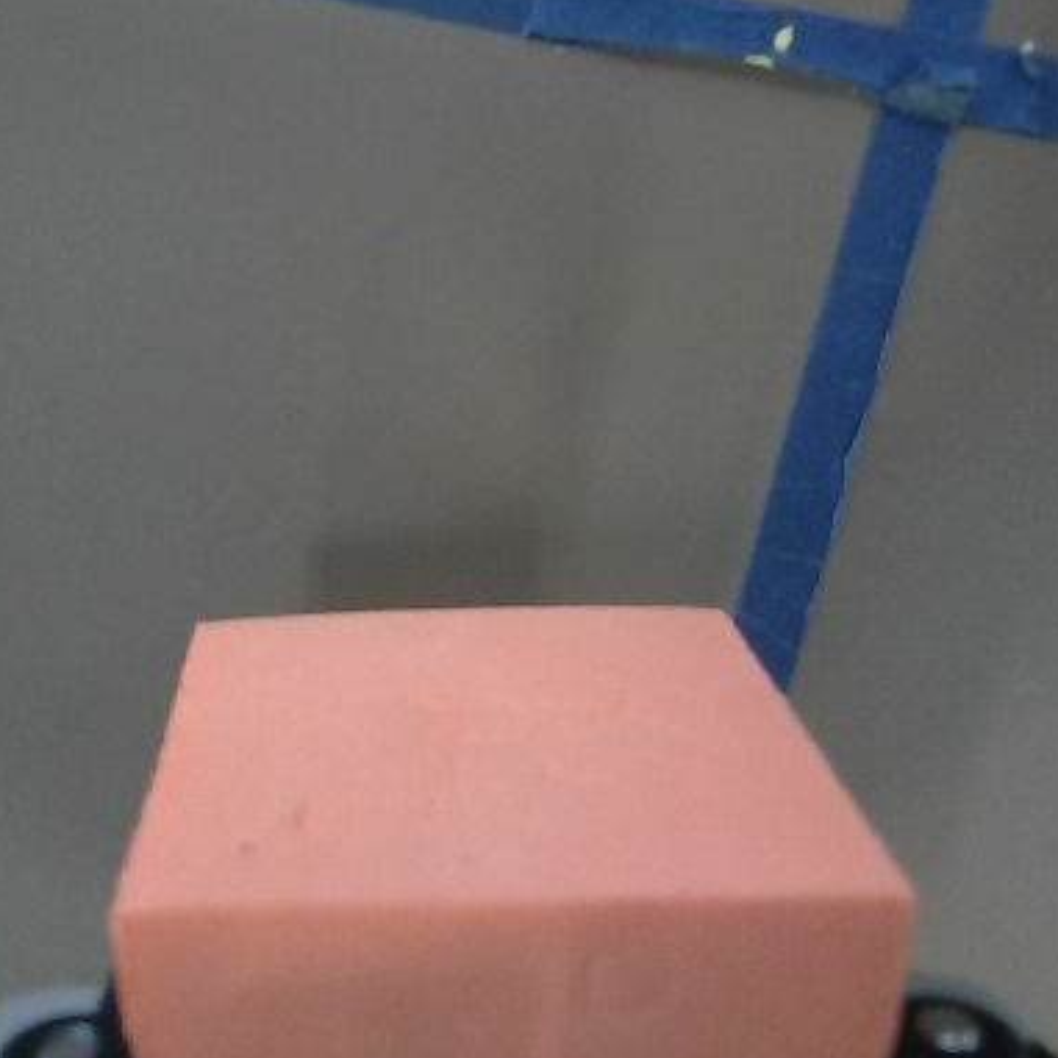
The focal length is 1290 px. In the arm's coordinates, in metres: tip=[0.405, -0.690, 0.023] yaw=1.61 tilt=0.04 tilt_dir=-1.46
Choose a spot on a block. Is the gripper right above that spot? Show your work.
Block: at (504, 853)
Going straight down, the gripper lands at: (461, 832)
Error right in the image ≈ 0.002 m
Error up in the image ≈ 0.029 m
Image right, in the arm's axes = (cos(yaw), sin(yaw)) = (cos(1.61), sin(1.61)) = (-0.039, 0.999)
Image up, in the arm's axes = (-sin(yaw), cos(yaw)) = (-0.999, -0.039)
Move = error right × image right + error up × image up = 0.002 × (-0.039, 0.999) + 0.029 × (-0.999, -0.039) = (-0.029, 0.001) m
Goal = tip + move = (0.405, -0.690) + (-0.029, 0.001) = (0.376, -0.689) m
Distance to move = √((-0.029)² + 0.001²) = 0.029 m
Lined up (within 0.02 m)? 0.029 ≥ 0.02, so no
